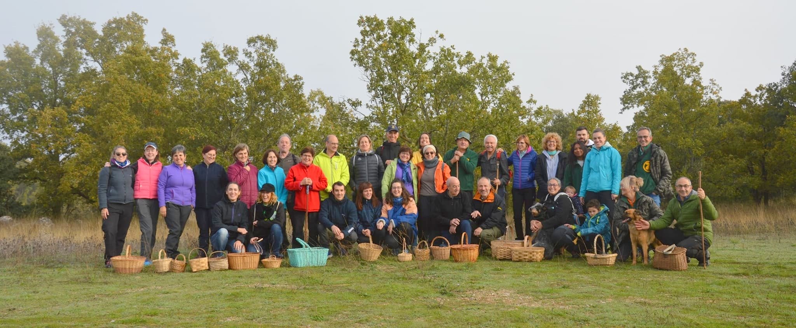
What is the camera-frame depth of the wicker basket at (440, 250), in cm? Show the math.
Edges: (440, 236), (440, 260)
True span parallel to the image plane ~ 32.4 cm
Span in pixels = 260 - 236 = 24 px
Focal length ~ 620 px
Depth = focal length * true span / span in pixels = 620 * 32.4 / 24 = 837.0 cm
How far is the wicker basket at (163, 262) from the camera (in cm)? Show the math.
Edges: (162, 249), (162, 273)
True span parallel to the image plane ~ 28.3 cm
Span in pixels = 273 - 249 = 24 px
Depth = focal length * true span / span in pixels = 620 * 28.3 / 24 = 731.1 cm
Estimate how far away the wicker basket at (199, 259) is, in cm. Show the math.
Edges: (197, 247), (197, 272)
True span parallel to the image plane ~ 29.8 cm
Span in pixels = 272 - 247 = 25 px
Depth = focal length * true span / span in pixels = 620 * 29.8 / 25 = 739.0 cm
